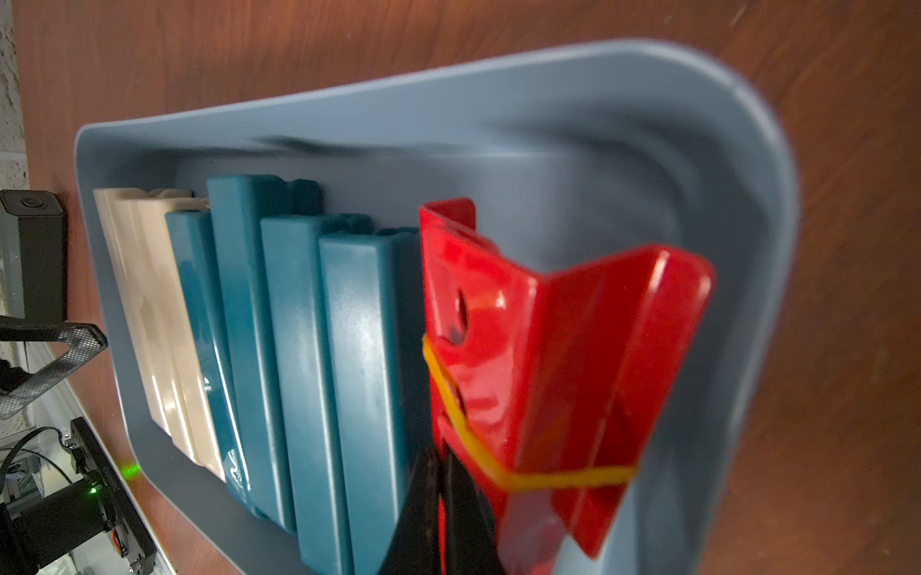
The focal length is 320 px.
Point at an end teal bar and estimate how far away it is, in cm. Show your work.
Pixel: (247, 198)
Opposite edges: (247, 175), (295, 531)
Apparent size = √((295 − 247)² + (531 − 175)²) = 359 px
Physical size ≈ 13.3 cm
Depth = focal length × physical size ÷ apparent size = 320 × 13.3 ÷ 359 = 11.9 cm
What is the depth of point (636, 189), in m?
0.08
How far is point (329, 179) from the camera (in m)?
0.14
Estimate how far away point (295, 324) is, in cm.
10.7
